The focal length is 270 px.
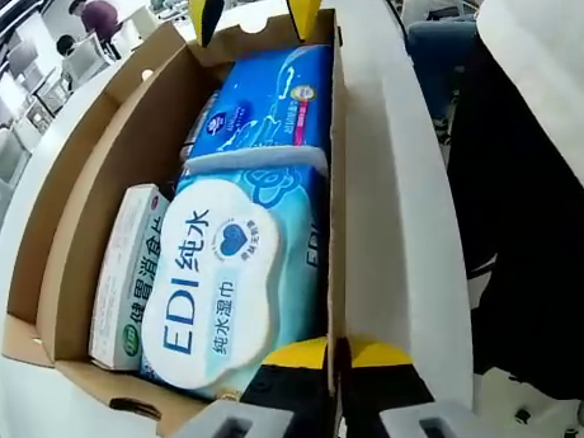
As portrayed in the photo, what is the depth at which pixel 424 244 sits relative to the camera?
0.165 m

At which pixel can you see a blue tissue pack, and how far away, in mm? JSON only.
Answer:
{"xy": [279, 109], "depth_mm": 169}

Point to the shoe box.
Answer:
(337, 229)

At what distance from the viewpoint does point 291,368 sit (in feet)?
0.275

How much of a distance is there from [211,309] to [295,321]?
0.130ft

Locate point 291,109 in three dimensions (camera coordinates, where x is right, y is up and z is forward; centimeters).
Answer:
(-0.2, 7.1, 16.6)

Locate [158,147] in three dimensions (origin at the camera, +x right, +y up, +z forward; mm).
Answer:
(-114, 59, 201)

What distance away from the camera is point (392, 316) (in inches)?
5.92

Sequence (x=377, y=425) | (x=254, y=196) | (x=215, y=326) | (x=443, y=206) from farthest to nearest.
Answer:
(x=443, y=206)
(x=254, y=196)
(x=215, y=326)
(x=377, y=425)

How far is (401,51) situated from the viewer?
0.905 ft

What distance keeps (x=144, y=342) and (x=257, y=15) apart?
0.608 meters

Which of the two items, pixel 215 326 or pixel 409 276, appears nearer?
pixel 215 326

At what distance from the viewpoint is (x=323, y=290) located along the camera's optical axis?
0.140m

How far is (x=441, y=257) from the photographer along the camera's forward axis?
0.518 ft

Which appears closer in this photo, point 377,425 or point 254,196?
point 377,425

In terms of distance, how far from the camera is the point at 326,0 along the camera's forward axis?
0.432 m

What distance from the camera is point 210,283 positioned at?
12.3 centimetres

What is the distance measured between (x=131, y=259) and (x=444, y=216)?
0.688 ft

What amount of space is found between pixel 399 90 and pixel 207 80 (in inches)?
7.97
